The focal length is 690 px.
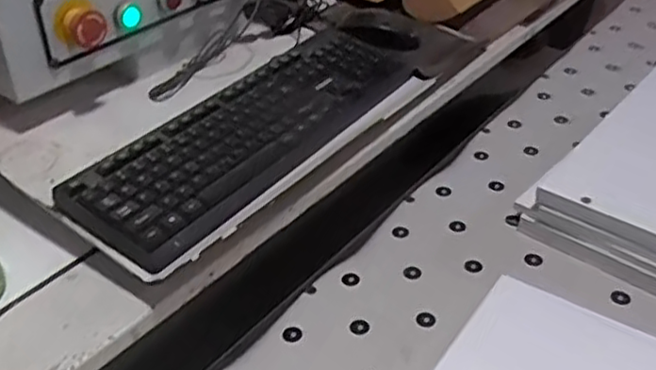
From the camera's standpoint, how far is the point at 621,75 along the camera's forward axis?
3.523ft

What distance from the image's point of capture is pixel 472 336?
0.706m

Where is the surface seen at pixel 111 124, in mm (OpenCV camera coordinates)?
(-231, -65, 736)

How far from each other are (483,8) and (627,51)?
241 mm

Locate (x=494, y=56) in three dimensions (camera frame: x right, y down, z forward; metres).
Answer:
(0.224, -0.173, 0.928)

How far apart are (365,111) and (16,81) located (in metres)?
0.360

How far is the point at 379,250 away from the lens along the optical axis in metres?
0.801

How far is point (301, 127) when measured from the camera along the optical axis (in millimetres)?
730

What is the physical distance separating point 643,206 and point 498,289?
0.487 meters

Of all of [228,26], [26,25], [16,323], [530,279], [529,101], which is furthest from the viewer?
[529,101]

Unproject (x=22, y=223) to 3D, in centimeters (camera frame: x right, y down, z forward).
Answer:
(-30.0, 3.7, 67.6)

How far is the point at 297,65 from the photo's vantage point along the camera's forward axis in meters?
0.814

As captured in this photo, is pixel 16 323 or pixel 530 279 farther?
pixel 530 279

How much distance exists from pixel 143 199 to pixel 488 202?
1.486 feet

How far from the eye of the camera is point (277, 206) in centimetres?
68.2

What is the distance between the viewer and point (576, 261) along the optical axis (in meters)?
0.776

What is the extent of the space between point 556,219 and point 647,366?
18.7cm

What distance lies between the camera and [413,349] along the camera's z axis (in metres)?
0.694

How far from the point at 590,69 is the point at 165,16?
669mm

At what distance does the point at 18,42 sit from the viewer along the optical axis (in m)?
0.654

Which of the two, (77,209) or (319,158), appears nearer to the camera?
(77,209)

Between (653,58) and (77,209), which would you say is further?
(653,58)

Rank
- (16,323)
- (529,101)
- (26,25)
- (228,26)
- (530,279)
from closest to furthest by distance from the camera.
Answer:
(16,323)
(26,25)
(530,279)
(228,26)
(529,101)
